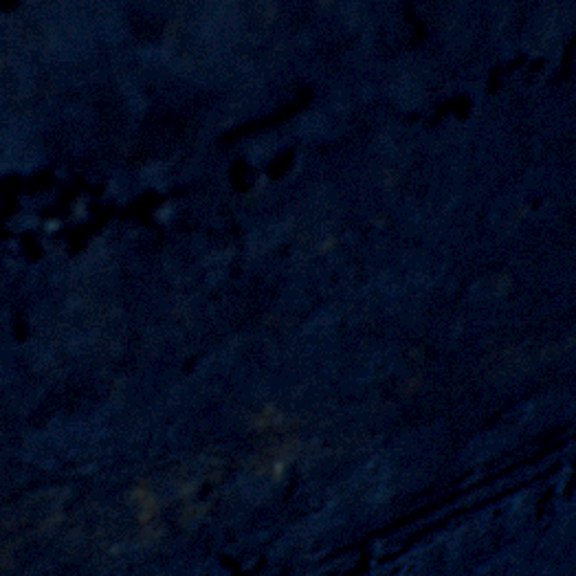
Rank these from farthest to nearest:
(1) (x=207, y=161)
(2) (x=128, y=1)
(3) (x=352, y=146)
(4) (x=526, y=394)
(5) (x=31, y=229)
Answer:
(4) (x=526, y=394), (3) (x=352, y=146), (1) (x=207, y=161), (5) (x=31, y=229), (2) (x=128, y=1)

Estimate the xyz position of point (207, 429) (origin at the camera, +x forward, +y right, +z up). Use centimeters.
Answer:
(37, -4, -7)

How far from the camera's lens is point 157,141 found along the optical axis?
0.27 metres

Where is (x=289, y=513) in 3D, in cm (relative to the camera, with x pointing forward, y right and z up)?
(44, 0, -13)

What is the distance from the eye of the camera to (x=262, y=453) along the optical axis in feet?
1.30

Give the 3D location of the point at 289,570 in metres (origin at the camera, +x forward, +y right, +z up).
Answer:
(0.47, 0.00, -0.18)

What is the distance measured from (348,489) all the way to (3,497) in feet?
0.71

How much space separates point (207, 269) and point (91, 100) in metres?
0.10

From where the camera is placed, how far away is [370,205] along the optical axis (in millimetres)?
344

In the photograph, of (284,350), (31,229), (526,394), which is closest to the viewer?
(31,229)

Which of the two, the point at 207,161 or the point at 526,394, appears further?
the point at 526,394

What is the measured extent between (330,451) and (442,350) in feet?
0.28

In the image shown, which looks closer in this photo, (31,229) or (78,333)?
(31,229)

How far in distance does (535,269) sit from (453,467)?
0.15 m

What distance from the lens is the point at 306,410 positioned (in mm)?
396

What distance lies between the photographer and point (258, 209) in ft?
1.02

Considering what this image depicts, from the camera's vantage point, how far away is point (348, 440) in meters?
0.43

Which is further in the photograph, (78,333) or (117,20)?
(78,333)

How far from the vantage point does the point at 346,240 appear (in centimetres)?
35

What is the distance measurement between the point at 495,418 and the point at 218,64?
32 cm

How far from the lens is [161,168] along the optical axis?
0.28 m

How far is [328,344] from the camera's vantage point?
0.38 m

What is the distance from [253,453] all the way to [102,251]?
163 mm
